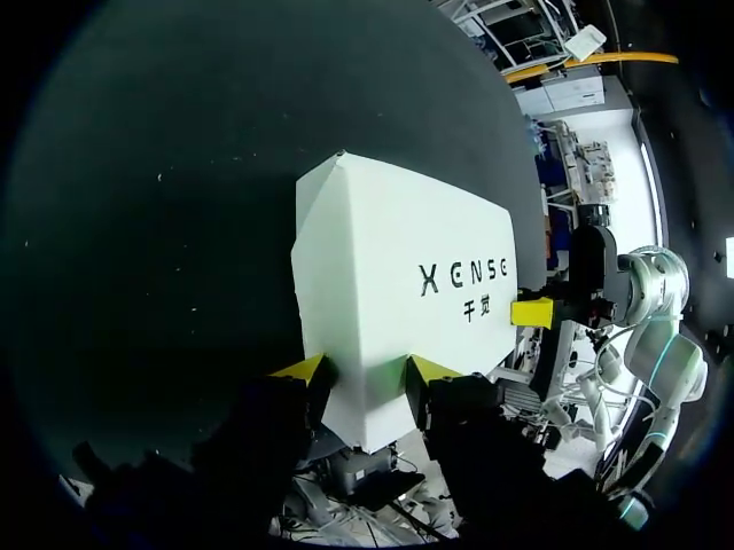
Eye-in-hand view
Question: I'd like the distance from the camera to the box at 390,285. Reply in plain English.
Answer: Measured from the camera, the box at 390,285 is 10.4 cm away.

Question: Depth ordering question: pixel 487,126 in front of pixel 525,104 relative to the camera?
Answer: Yes.

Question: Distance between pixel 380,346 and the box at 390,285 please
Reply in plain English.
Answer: The straight-line distance between pixel 380,346 and the box at 390,285 is 2.7 cm.

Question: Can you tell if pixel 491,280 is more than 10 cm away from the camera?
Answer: Yes.

